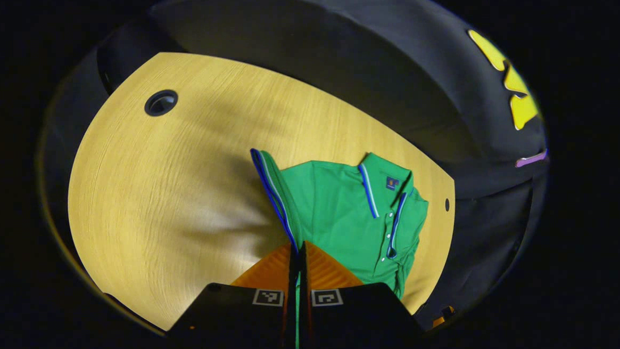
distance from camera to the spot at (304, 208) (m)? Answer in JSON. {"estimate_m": 0.221}
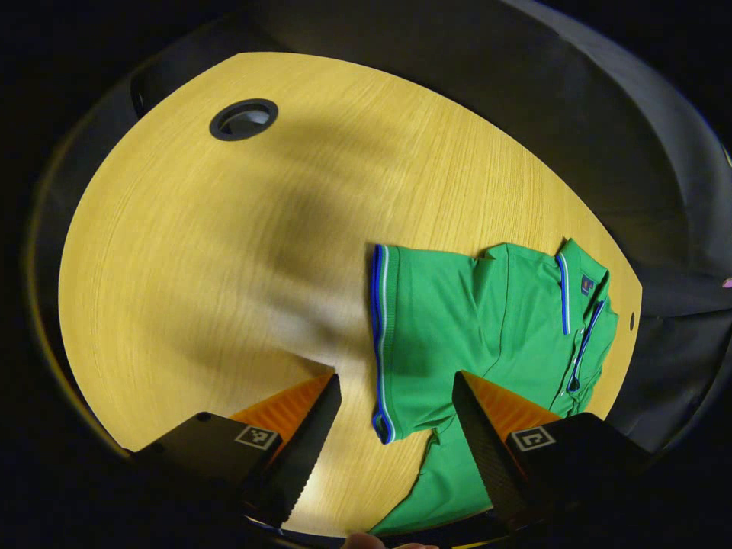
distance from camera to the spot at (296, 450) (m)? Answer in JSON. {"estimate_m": 0.067}
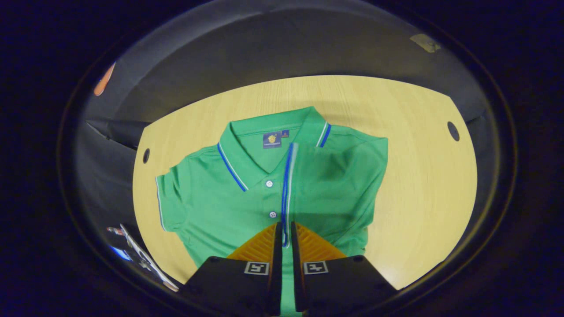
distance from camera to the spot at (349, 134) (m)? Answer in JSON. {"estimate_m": 0.179}
